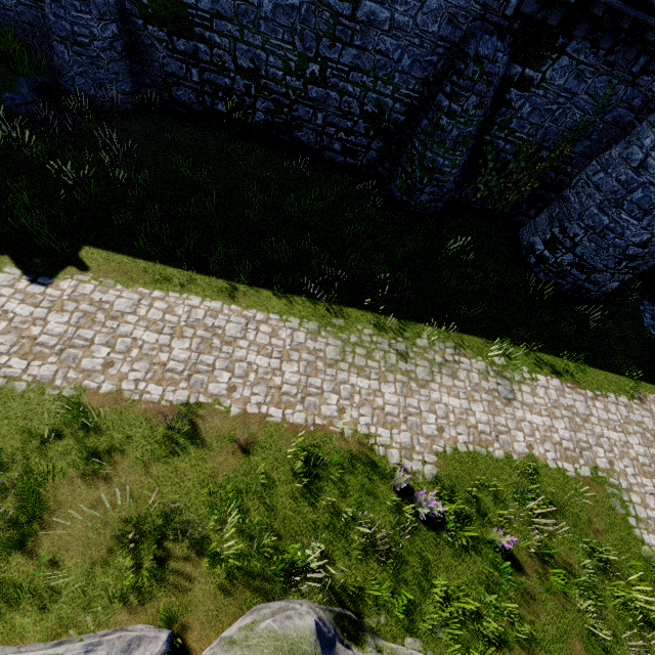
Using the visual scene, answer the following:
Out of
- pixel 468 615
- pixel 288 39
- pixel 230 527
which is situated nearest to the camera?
pixel 230 527

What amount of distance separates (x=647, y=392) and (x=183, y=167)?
18.0 m

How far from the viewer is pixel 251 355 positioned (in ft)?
27.8

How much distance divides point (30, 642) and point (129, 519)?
67.2 inches

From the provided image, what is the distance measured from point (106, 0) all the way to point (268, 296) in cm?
1111

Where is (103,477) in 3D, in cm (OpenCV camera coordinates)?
(-420, 282, 615)

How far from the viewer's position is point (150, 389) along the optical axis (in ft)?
24.3

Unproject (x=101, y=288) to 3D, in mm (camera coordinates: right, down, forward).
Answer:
(-5809, -1014, 8430)

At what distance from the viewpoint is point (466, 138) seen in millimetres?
12320

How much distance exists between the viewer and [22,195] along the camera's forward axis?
8.94 metres

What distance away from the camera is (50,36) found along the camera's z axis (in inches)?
437

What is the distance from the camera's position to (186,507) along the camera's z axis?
6203 mm

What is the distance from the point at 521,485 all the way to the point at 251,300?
8705 mm

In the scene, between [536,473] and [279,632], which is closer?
[279,632]

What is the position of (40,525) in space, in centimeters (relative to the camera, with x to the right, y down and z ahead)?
(-481, 332, 549)

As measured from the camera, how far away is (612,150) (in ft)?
39.7

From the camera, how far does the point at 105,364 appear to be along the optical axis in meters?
7.41

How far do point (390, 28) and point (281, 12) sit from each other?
12.0 feet

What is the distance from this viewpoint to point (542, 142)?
44.0 feet

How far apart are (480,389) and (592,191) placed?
914 cm

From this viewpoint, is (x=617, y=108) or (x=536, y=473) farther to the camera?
(x=617, y=108)

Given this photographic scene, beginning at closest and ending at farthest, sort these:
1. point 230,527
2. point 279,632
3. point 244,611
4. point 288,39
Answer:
point 279,632, point 244,611, point 230,527, point 288,39

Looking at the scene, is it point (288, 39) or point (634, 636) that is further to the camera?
point (288, 39)
